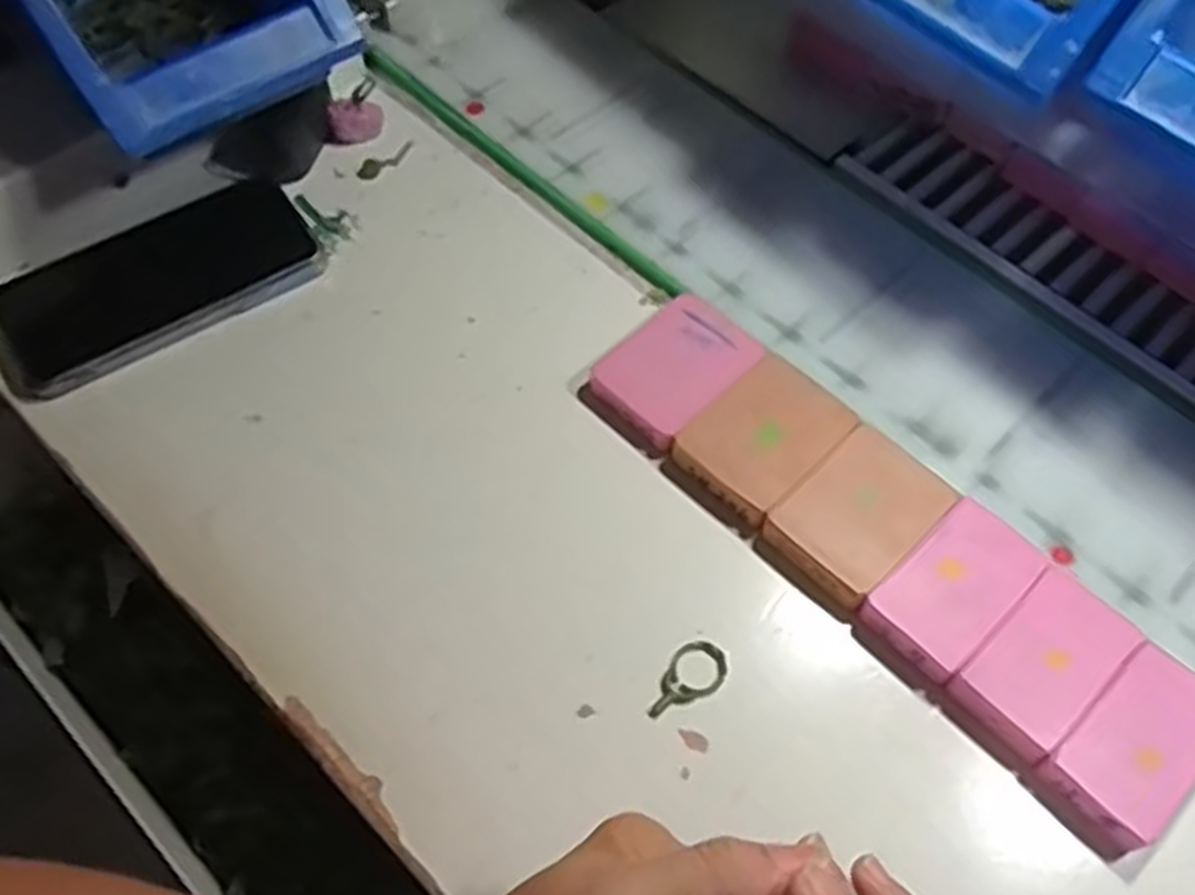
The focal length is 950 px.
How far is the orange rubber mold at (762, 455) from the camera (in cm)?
42.1
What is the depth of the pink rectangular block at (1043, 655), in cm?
37.8
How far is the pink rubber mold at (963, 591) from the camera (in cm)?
39.6
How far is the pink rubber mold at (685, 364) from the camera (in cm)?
44.3
